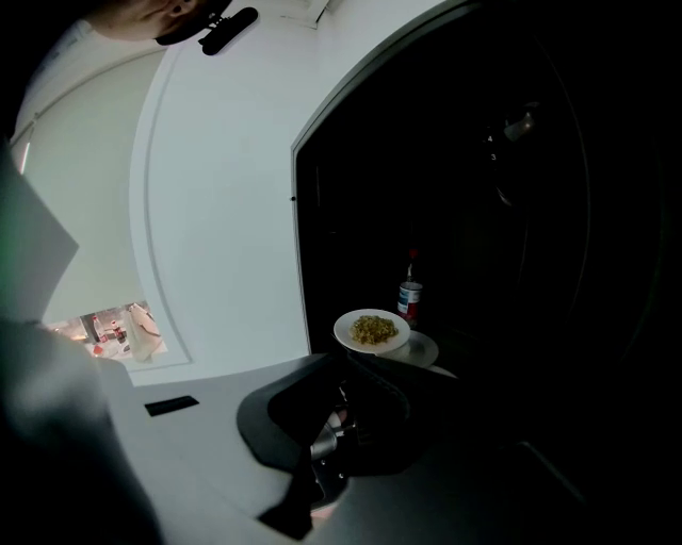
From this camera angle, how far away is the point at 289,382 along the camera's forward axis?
6.4 centimetres

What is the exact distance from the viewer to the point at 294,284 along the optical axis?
0.354 meters

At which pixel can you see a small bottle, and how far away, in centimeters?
[410, 299], 39.5 centimeters

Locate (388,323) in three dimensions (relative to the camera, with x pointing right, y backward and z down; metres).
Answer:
(0.095, -0.320, 0.101)

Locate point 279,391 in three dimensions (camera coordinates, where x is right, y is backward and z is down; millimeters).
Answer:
(-26, -56, 49)

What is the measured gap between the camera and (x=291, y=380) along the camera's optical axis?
66 mm

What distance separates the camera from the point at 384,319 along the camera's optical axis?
13.15 inches

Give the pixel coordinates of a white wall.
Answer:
(213,212)

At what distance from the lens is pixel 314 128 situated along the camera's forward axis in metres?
0.169

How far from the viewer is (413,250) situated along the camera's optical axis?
377 mm

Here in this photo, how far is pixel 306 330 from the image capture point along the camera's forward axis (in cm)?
33.2

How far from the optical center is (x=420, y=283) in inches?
15.73
